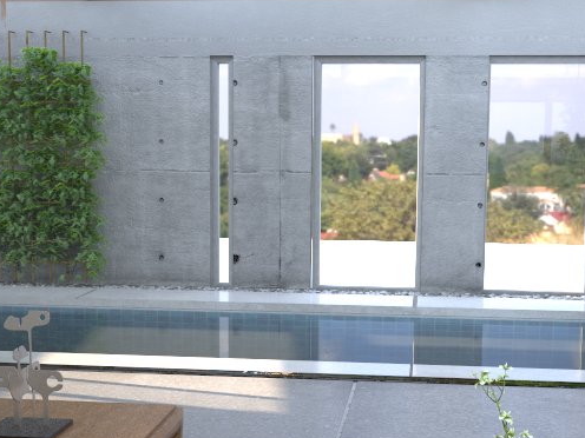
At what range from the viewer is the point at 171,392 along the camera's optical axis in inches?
259

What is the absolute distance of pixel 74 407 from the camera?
189 inches

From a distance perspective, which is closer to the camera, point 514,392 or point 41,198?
point 514,392

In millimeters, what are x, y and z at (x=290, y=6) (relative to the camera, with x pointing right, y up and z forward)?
(-17, 2213, 11062)

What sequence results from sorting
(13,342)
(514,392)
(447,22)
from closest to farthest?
(514,392) → (13,342) → (447,22)

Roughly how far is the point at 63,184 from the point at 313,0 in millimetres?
3289

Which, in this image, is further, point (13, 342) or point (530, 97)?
point (530, 97)

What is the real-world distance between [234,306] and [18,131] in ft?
10.7

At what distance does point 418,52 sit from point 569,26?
154cm

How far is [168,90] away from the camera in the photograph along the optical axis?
1128 centimetres

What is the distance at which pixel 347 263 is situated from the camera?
11.2 m

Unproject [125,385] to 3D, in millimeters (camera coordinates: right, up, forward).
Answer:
(-1087, -1087, 6773)

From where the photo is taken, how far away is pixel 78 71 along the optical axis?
11237 millimetres

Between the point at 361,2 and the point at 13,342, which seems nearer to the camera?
the point at 13,342

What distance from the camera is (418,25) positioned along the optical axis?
1091 cm

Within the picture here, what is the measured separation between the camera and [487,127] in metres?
10.9

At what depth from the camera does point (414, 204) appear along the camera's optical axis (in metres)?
11.1

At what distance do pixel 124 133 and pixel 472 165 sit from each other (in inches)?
147

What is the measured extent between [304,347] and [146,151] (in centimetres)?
383

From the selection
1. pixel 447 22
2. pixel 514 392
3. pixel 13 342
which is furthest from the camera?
pixel 447 22

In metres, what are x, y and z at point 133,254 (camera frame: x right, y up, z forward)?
(-1.74, -0.40, 11.46)

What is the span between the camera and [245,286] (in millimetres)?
11324

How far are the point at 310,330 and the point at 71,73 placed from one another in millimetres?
4018
